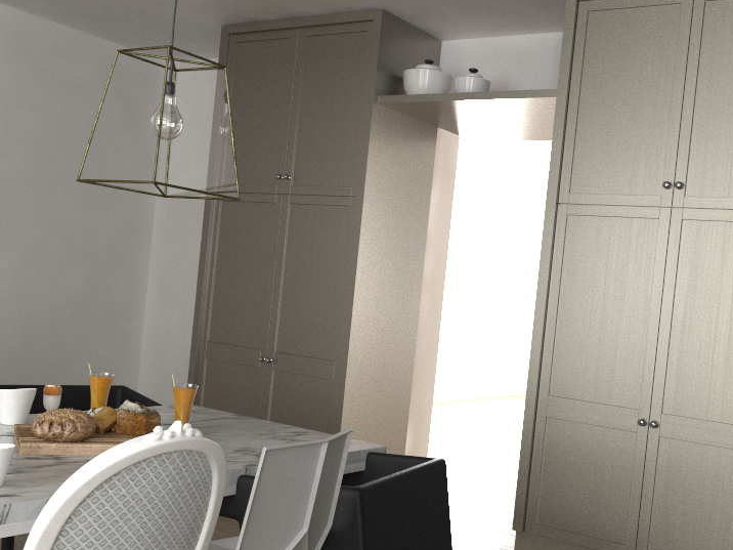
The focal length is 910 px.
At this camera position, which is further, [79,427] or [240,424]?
[240,424]

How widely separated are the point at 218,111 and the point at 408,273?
221 centimetres

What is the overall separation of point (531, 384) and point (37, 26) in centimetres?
344

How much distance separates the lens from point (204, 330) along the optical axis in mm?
4896

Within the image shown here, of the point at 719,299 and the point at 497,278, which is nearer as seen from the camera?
the point at 719,299

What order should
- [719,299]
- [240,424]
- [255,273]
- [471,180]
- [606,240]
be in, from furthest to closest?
1. [471,180]
2. [255,273]
3. [606,240]
4. [719,299]
5. [240,424]

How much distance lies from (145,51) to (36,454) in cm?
401

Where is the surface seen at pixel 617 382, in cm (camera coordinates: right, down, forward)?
(100, 43, 353)

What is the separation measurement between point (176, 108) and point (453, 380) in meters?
6.95

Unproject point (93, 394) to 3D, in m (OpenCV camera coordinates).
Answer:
(-0.76, 0.34, 2.58)

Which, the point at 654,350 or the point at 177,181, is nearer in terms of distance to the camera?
the point at 177,181

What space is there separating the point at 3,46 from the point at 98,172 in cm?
88

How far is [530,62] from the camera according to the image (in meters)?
4.43

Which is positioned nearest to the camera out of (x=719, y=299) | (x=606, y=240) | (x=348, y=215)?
(x=719, y=299)

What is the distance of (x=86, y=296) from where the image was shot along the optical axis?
5591 mm

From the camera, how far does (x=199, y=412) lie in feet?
10.2

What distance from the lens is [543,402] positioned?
146 inches

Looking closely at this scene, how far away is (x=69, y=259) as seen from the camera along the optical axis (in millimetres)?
5478

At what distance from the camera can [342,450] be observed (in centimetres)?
206

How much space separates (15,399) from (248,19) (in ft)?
9.19

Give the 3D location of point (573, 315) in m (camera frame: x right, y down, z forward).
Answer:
(0.85, 0.17, 3.67)

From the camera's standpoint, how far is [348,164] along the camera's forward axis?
4.41 meters

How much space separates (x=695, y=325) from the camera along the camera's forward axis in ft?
11.1
